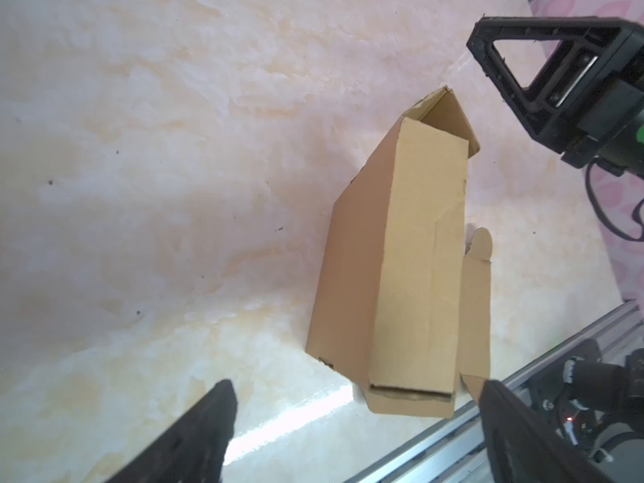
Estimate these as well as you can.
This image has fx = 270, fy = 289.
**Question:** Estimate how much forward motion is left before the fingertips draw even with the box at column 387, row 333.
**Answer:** 1.6 in

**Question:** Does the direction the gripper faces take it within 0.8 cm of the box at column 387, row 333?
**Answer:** no

